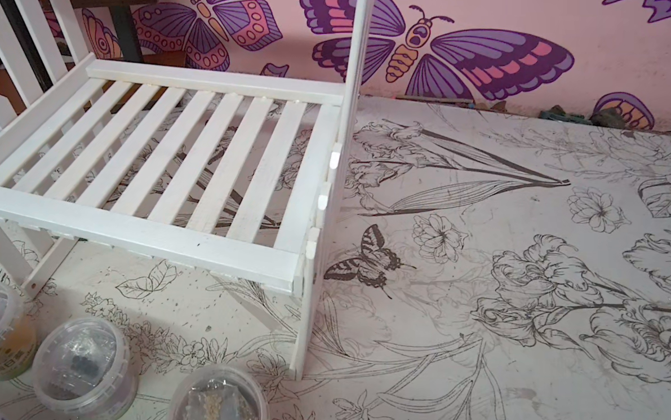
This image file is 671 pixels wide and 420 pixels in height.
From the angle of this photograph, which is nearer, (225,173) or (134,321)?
(225,173)

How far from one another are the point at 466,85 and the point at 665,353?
0.386m

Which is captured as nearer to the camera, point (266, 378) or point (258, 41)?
point (266, 378)

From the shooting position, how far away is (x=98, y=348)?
0.253 metres

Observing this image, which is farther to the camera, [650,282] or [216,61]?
[216,61]

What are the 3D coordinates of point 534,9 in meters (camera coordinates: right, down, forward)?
(0.237, -0.231, 0.567)

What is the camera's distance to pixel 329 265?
40.5 cm

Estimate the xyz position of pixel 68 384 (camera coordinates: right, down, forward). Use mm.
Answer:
(-192, 118, 233)

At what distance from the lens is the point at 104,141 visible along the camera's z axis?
0.294 m

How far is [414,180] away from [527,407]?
0.252m

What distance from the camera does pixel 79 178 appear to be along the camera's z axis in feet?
0.839

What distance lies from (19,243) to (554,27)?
707mm

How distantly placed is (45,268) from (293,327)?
26.9 centimetres

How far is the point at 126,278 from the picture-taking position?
362 millimetres

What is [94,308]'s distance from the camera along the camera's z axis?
1.100 ft

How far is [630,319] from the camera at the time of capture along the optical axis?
0.404m

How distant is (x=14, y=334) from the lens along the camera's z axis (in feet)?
0.859

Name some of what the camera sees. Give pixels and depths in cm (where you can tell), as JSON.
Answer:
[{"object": "white slatted shelf", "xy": [124, 234], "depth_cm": 22.7}, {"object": "flowery bench", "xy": [475, 363], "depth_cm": 35.4}, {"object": "clear plastic cups", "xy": [84, 369]}]
